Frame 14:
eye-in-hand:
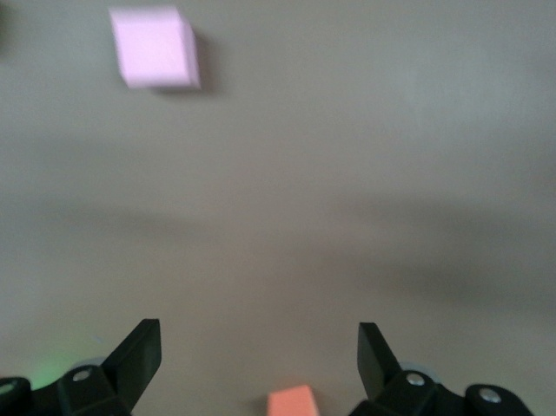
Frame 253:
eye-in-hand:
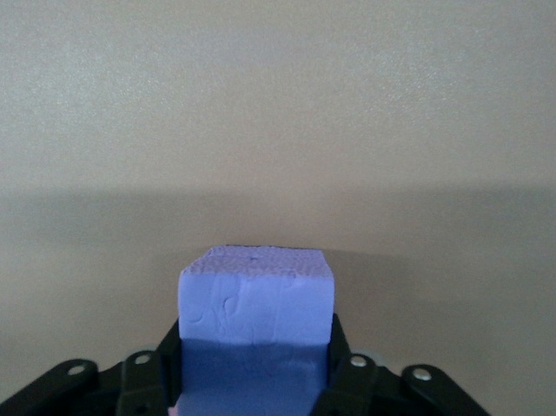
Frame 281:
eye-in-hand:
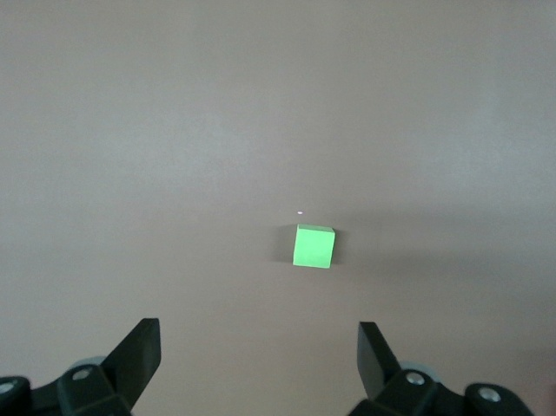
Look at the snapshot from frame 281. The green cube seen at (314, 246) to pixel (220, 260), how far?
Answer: 176mm
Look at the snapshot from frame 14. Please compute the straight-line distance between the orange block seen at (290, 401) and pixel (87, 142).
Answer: 433mm
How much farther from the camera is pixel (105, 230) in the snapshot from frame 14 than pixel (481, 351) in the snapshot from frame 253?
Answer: 241mm
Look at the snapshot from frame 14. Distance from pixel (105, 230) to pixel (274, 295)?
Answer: 234mm
